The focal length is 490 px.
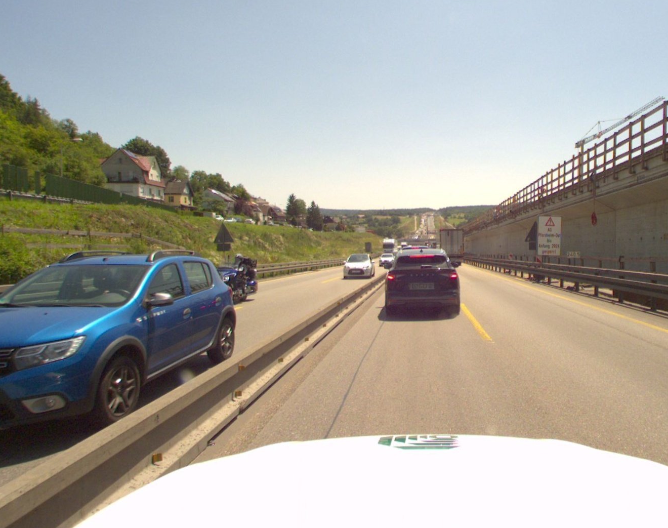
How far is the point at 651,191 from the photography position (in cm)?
1682

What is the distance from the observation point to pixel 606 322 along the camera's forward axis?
9321 mm

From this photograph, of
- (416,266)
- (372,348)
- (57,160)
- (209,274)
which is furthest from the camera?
(57,160)

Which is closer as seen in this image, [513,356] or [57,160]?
[513,356]

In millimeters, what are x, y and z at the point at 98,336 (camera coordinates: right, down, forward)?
(-2200, 677, 5157)

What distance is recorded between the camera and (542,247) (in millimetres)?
22860

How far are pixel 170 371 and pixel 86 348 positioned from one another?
0.95m

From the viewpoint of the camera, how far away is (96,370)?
199 inches

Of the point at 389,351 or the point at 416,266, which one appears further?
the point at 416,266

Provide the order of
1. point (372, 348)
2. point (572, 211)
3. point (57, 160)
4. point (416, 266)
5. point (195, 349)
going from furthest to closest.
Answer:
point (57, 160)
point (572, 211)
point (416, 266)
point (372, 348)
point (195, 349)

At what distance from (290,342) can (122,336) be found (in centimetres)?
246

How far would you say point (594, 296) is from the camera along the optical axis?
14.7m

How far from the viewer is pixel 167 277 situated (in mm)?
6960

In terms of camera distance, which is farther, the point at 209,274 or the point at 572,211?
the point at 572,211

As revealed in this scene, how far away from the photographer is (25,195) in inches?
1099

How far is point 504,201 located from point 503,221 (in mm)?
2289

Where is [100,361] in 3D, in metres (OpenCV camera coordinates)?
(-2.13, 0.89, 5.05)

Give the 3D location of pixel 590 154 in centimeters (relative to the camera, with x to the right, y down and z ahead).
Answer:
(1240, -521, 2189)

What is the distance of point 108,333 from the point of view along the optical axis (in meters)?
5.20

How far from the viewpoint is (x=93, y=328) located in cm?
516

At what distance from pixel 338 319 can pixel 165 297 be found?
16.8 ft

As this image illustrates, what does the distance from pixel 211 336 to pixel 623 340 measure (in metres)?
6.31

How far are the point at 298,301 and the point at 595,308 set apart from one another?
9.04m
